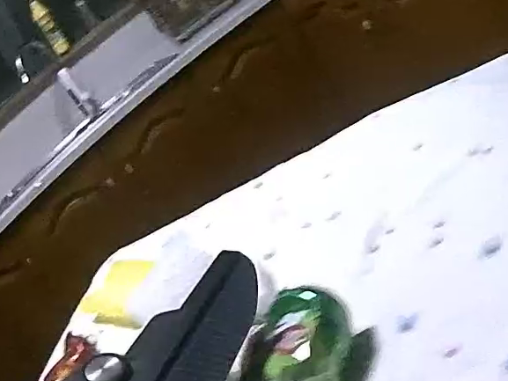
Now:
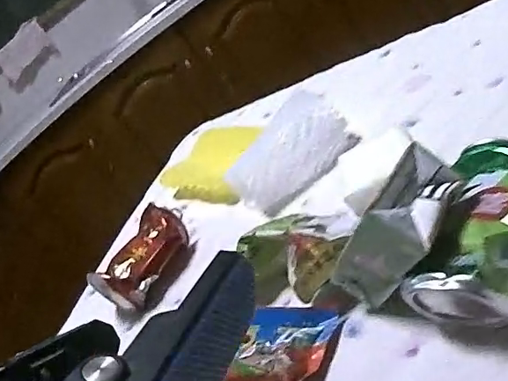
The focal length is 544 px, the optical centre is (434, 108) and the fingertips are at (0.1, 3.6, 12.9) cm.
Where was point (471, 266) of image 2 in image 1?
out of view
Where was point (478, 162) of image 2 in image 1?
[285, 305]
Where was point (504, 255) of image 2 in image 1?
out of view
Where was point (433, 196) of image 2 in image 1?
[252, 333]
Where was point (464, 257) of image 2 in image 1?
out of view
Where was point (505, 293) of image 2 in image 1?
out of view
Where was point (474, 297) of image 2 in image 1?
out of view
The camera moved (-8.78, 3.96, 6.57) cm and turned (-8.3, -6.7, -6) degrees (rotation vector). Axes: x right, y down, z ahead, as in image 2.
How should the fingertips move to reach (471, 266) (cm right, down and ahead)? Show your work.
In image 1: out of view, so can't triangulate
Depth ~ 22.2 cm
Right of the camera ~ 1.5 cm
Down from the camera ~ 6.7 cm
From the fingertips = (right, down, depth) - fingertips = (1.5, 6.7, 22.2) - (0.1, 3.6, 12.9) = (1.4, 3.1, 9.3) cm
Between the fingers? no
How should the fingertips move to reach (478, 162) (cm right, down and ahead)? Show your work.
In image 1: (285, 305)
Lens distortion: too large to triangulate
Depth ~ 28.1 cm
Right of the camera = (x - centre x) * depth / focal length = (478 - 434) * 28.1 / 544 = 2.3 cm
Down from the camera = (y - centre y) * depth / focal length = (162 - 108) * 28.1 / 544 = 2.8 cm
From the fingertips = (right, down, depth) - fingertips = (2.3, 2.8, 28.1) - (0.1, 3.6, 12.9) = (2.2, -0.8, 15.2) cm
Between the fingers? no
